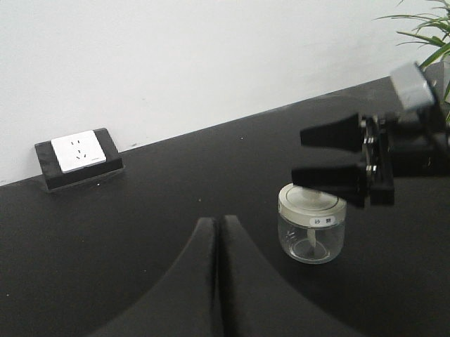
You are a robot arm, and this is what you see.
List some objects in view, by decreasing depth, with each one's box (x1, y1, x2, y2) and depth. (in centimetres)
1. green potted plant: [380, 0, 450, 100], 123.1 cm
2. white power outlet: [51, 131, 106, 173], 70.3 cm
3. clear jar: [278, 184, 346, 264], 38.8 cm

